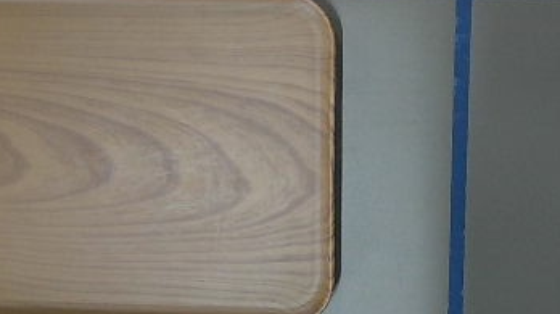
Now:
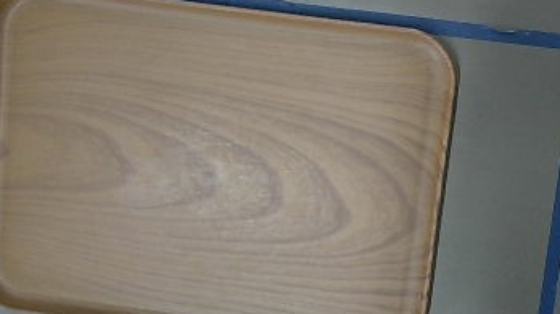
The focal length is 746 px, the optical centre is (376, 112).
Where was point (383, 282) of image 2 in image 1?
[291, 248]
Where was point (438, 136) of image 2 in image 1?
[326, 95]
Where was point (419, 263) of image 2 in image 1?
[324, 225]
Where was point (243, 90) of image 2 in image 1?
[127, 71]
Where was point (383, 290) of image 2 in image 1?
[292, 256]
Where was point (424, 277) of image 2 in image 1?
[327, 239]
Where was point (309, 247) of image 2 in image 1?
[213, 221]
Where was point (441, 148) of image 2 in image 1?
[330, 108]
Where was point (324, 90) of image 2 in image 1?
[207, 62]
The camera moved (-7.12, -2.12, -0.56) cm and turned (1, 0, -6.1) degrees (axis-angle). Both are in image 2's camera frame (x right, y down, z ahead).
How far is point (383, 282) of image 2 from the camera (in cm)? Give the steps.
Same point in image 1: (291, 248)
Lens distortion: small
Corrected for the turn = (291, 248) rotated by (-1, 0, 6.1) degrees = (276, 252)
Parallax in x = 276 − 383 = -107 px
Pixels from centre = 276 − 376 = -100 px
Depth = (focal length × move right − pixels from centre × move ahead) / parallax = (746 × (-7.12) − (-100) × (-0.56)) / (-107) = (-5311.52 − 56) / (-107) = -5367.52 / (-107) = 50.2 cm
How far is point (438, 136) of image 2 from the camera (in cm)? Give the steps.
Same point in image 1: (326, 95)
Lens distortion: small
Corrected for the turn = (326, 95) rotated by (-1, 0, 6.1) degrees = (327, 103)
Parallax in x = 327 − 438 = -111 px
Pixels from centre = 327 − 376 = -49 px
Depth = (focal length × move right − pixels from centre × move ahead) / parallax = (746 × (-7.12) − (-49) × (-0.56)) / (-111) = (-5311.52 − 27.44) / (-111) = -5338.96 / (-111) = 48.1 cm
